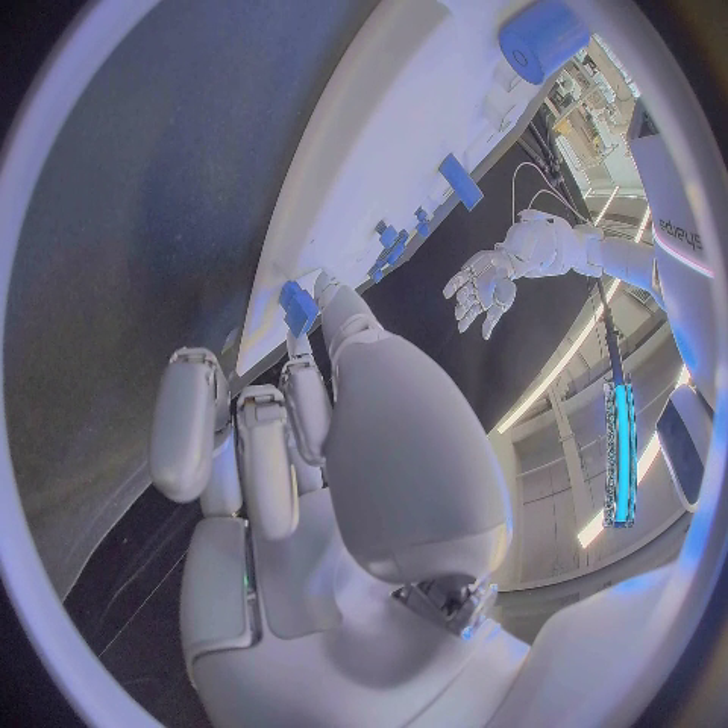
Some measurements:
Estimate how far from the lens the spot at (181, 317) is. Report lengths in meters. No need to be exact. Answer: 0.07 metres
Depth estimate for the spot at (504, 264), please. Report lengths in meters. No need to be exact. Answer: 0.30 metres
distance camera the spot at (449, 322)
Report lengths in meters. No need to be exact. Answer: 1.06 metres
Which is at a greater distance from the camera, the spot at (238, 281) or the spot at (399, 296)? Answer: The spot at (399, 296)
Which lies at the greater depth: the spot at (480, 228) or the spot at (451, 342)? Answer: The spot at (451, 342)
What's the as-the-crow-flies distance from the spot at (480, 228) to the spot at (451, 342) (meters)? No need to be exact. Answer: 0.54 metres
